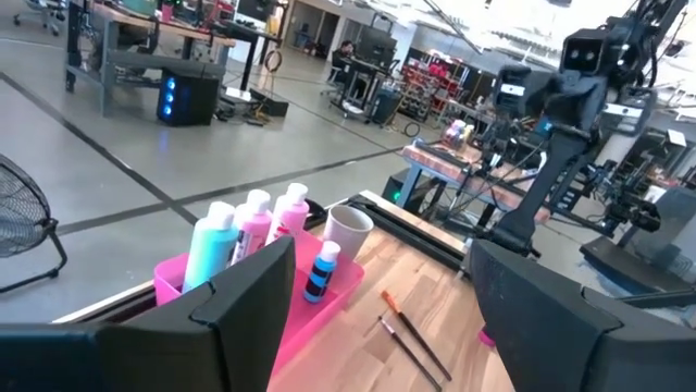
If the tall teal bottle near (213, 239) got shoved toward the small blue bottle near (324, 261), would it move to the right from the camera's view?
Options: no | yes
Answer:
yes
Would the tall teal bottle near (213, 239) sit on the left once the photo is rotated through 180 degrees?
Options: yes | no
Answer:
no
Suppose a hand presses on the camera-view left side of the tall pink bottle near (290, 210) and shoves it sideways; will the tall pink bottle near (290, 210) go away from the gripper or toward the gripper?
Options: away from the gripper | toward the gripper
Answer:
toward the gripper
